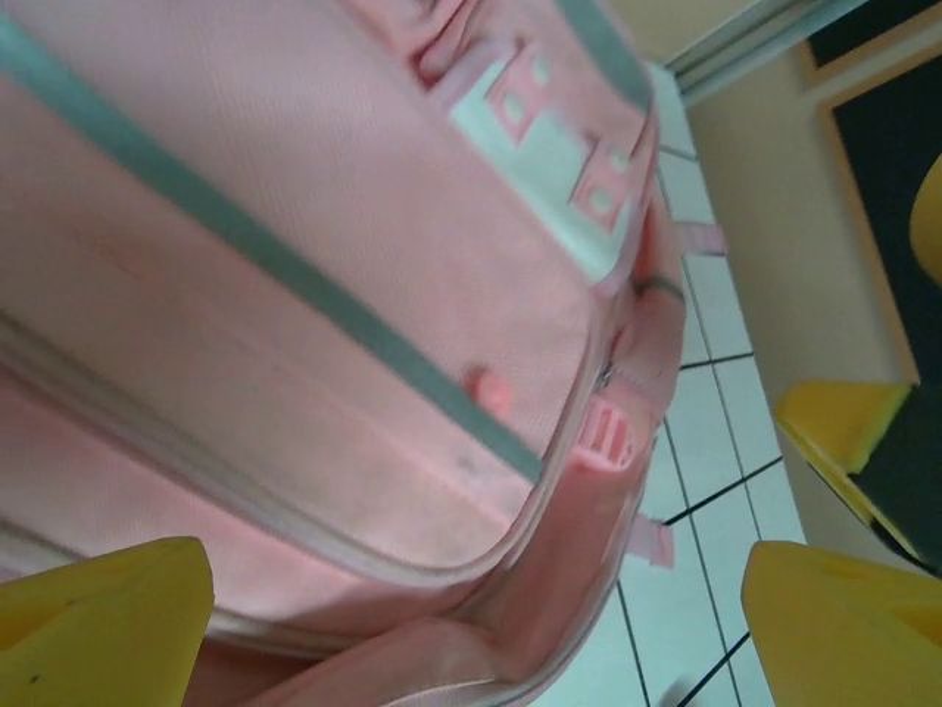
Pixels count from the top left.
When shrinking the frame from the right edge only, which survives the crop longest, the pink strap buckle at 607,441 or the grey reflective strip at 27,65?
the grey reflective strip

Plotting raw top-origin pixel (x, y) centers on a standard y-up chart, which point sits nearer the chart's top, the grey reflective strip at 27,65 or the pink strap buckle at 607,441?
the pink strap buckle

Suppose this picture is shown in an ordinary, unmirrored preview. Does the grey reflective strip at 27,65 appear on the left or right side of the pink strap buckle at 607,441?
left

